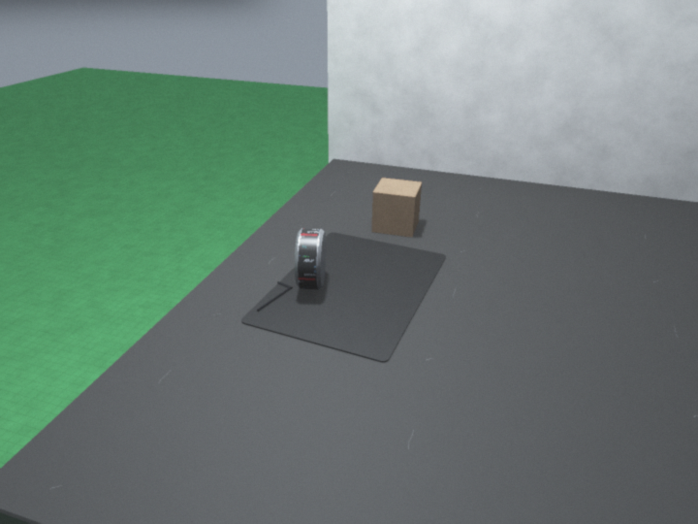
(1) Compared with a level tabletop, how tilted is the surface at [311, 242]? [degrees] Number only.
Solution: 28
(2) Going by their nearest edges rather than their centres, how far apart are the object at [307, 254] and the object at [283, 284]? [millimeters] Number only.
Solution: 9
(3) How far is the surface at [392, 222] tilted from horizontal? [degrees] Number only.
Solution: 90
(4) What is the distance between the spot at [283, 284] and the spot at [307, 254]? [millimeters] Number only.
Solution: 81
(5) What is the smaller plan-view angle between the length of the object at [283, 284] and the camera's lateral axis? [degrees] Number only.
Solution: 56
